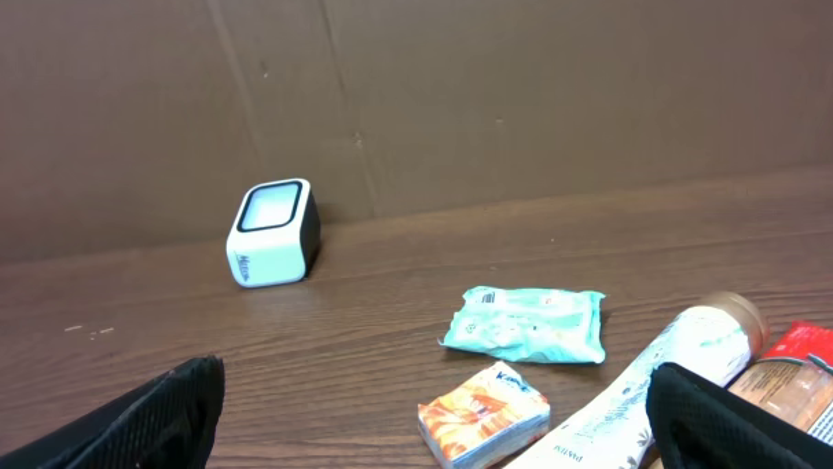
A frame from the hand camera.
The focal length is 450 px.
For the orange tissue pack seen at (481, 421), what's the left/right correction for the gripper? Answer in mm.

27 mm to the right

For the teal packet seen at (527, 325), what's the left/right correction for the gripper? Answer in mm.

70 mm to the right

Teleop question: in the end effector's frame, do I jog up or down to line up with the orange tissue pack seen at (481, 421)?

down

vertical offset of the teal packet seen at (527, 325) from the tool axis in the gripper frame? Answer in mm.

149 mm down

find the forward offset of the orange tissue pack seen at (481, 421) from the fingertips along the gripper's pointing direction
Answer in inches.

4.9 in

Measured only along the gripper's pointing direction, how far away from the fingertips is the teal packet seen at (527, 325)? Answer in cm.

21.2 cm

